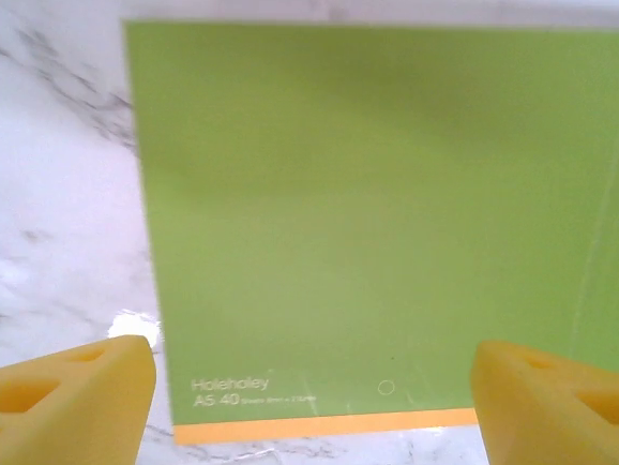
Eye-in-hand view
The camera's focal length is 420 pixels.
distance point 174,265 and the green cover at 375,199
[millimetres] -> 72 millimetres.
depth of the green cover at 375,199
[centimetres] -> 14.2 centimetres.
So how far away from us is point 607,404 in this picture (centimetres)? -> 7.0 centimetres.
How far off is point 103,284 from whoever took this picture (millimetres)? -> 143 millimetres.
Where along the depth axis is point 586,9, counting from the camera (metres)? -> 0.136 metres.
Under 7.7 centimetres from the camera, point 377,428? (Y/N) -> N.
